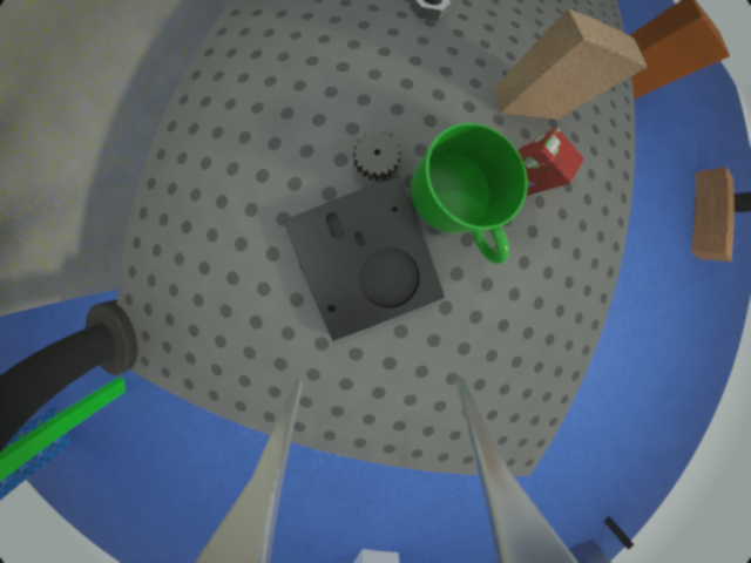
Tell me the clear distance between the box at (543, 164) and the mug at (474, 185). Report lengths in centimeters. 0.7
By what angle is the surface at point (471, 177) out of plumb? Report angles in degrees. 90
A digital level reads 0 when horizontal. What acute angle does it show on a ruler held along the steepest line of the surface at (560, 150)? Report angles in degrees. 0
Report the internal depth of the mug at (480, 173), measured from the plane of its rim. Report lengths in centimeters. 6.6
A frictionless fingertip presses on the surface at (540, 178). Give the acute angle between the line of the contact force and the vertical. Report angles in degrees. 90
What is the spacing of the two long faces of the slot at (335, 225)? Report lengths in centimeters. 1.1
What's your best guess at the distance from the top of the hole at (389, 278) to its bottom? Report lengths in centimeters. 1.0
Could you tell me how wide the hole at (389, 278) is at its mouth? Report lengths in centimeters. 5.2
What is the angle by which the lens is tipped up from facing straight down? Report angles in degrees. 7
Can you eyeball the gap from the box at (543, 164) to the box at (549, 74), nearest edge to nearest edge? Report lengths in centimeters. 4.8
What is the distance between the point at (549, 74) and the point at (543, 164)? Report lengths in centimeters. 8.1
